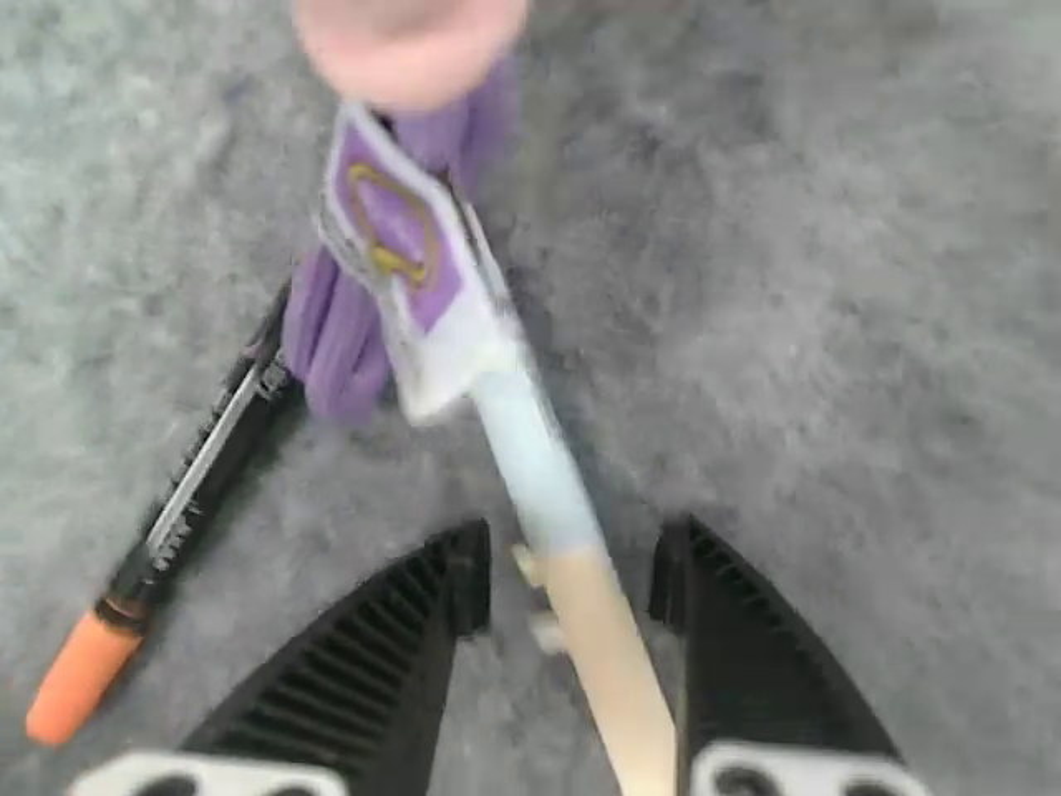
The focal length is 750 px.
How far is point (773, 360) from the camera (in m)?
0.131
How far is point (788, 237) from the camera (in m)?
0.130
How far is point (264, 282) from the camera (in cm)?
13.6
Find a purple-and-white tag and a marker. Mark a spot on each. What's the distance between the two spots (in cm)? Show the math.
Purple-and-white tag: at (398, 249), depth ≈ 11.3 cm
Marker: at (181, 496), depth ≈ 13.1 cm
Offset in the image plane ≈ 5.7 cm
Depth offset = 13.1 - 11.3 = 1.8 cm
Straight-line distance = √(offset in the image plane² + depth offset²) = √(5.7² + 1.8²) = 6.0 cm
